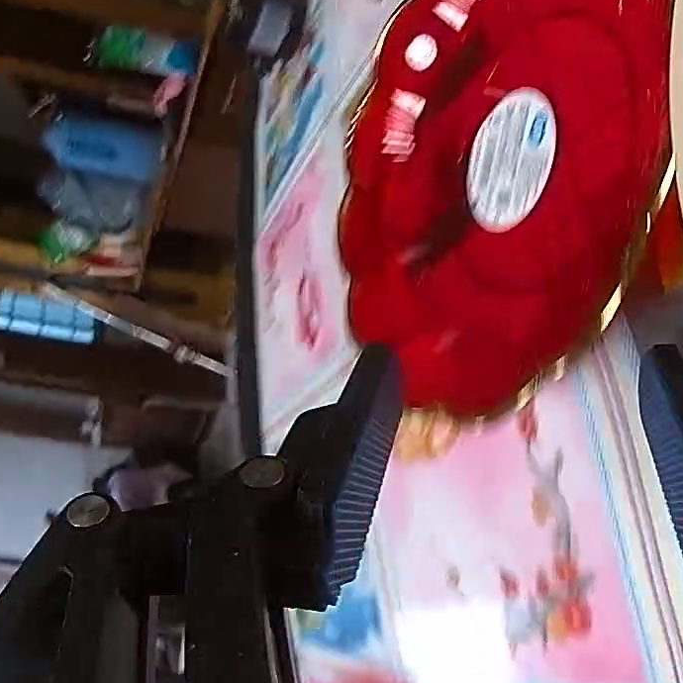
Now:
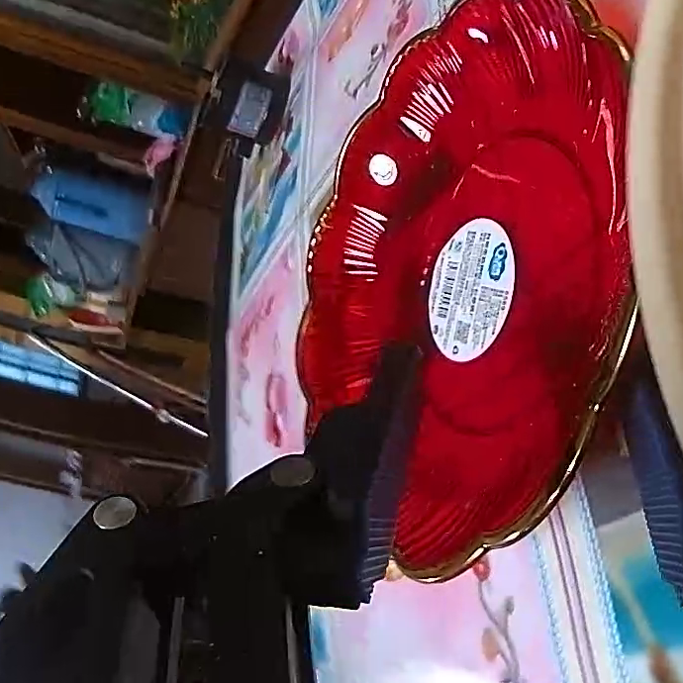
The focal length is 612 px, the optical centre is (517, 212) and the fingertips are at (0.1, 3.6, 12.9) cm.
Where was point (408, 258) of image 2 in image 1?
[446, 139]
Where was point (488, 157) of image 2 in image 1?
[525, 37]
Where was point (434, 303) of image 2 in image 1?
[473, 176]
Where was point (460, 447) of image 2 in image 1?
[501, 308]
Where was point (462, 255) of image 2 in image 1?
[502, 129]
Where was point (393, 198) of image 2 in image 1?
[429, 84]
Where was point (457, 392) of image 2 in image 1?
[497, 258]
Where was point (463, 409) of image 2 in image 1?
[504, 272]
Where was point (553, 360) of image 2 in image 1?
[593, 212]
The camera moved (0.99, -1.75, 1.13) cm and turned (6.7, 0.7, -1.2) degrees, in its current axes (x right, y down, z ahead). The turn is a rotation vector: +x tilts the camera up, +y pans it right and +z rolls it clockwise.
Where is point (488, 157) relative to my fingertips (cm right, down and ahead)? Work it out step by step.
Same point in image 1: (525, 37)
Lens distortion: too large to triangulate
Depth by eye ≈ 17.9 cm
Right of the camera = (x − centre x) × depth ÷ focal length = (488 − 517) × 17.9 ÷ 612 = -0.8 cm
Down from the camera = (y − centre y) × depth ÷ focal length = (157 − 212) × 17.9 ÷ 612 = -1.6 cm
From the fingertips = (right, down, depth) − fingertips = (-0.8, -1.6, 17.9) − (0.1, 3.6, 12.9) = (-0.9, -5.2, 5.0) cm
Between the fingers? no
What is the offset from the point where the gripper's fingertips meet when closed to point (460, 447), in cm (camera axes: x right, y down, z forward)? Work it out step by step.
Same point in image 1: (501, 308)
Lens distortion: too large to triangulate
Depth by eye ≈ 15.2 cm
Right of the camera ≈ -1.5 cm
Down from the camera ≈ 6.2 cm
From the fingertips = (right, down, depth) − fingertips = (-1.5, 6.2, 15.2) − (0.1, 3.6, 12.9) = (-1.6, 2.6, 2.3) cm
Between the fingers? no
